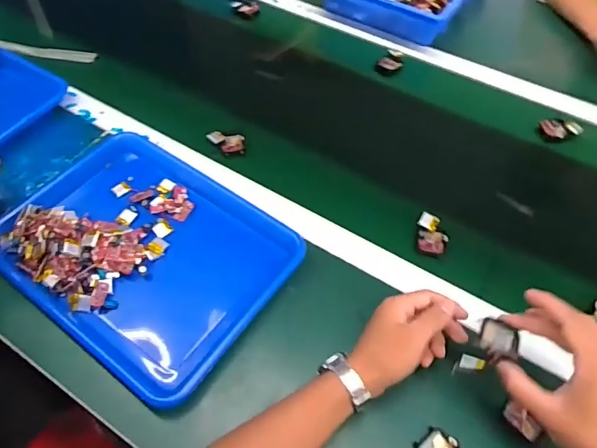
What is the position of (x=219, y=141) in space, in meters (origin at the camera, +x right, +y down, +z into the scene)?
(-0.114, -0.119, 0.658)

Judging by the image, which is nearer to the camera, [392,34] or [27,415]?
[27,415]

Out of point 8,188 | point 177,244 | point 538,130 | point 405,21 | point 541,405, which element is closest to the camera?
point 541,405

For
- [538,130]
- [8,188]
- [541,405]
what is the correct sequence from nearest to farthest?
[541,405] < [8,188] < [538,130]

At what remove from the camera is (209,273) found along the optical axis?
0.548 meters

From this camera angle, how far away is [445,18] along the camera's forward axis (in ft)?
2.558

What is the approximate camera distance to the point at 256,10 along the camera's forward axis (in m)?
0.859

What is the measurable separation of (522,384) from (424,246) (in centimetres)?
21.1

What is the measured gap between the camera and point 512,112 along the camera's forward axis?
74.8 centimetres

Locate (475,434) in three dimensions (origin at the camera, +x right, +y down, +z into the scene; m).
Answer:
(0.174, 0.207, 0.461)

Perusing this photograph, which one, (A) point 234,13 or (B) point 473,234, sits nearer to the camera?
(B) point 473,234

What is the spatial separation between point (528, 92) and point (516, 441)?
0.532m

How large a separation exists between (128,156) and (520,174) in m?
0.824

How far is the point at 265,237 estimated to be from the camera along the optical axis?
562 millimetres

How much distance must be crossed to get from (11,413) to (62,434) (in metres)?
0.248

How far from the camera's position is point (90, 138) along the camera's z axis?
0.683 m

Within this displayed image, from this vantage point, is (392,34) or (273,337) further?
(392,34)

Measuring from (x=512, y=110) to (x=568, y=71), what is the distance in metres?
0.192

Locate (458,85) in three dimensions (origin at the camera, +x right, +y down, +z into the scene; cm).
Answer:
(26.5, -22.9, 77.6)

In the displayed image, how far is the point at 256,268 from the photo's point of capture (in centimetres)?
54.3

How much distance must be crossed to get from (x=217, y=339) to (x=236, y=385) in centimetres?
5.3

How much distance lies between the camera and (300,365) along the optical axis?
50.5 centimetres

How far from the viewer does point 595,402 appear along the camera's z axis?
36.9 centimetres
